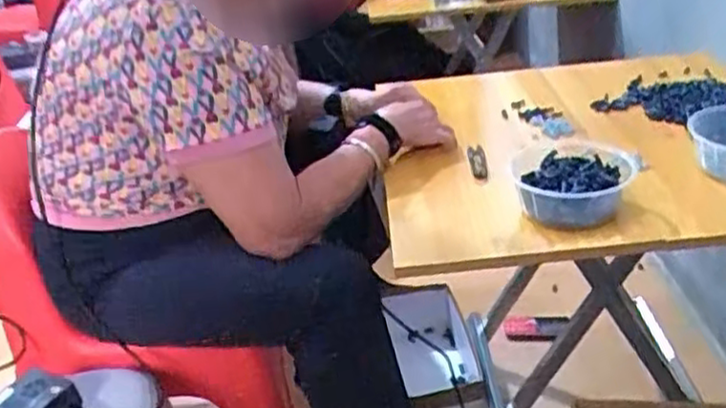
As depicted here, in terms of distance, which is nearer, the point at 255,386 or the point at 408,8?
the point at 255,386

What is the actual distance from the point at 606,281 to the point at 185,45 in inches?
26.62

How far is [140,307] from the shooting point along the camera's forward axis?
1077mm

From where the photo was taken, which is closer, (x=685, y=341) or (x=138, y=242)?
(x=138, y=242)

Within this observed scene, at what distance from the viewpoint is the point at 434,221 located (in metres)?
0.955

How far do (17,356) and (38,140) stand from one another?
0.338 metres

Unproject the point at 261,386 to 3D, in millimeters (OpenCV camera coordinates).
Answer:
(-154, 278, 1121)

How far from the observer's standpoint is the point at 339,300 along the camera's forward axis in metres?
1.093

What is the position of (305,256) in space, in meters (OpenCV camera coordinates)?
(-0.079, 0.073, 1.017)

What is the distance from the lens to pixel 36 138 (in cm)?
104.4

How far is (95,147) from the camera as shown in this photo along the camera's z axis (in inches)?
39.08

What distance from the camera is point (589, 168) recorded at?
2.896 feet

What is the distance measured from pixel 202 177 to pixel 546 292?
89.0cm

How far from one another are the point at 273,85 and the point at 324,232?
22.1 centimetres

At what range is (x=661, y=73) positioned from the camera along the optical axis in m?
1.197

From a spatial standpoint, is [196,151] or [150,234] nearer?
[196,151]

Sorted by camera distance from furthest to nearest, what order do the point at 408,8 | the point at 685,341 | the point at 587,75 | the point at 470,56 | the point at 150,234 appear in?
the point at 470,56, the point at 408,8, the point at 685,341, the point at 587,75, the point at 150,234

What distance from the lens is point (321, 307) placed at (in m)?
1.086

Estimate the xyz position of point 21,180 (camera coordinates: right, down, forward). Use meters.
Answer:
(-0.493, -0.034, 1.092)

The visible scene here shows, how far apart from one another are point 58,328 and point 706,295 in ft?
3.877

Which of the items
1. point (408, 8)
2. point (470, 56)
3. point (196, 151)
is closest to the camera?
point (196, 151)

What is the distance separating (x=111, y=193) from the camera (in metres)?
1.000

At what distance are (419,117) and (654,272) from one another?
780mm
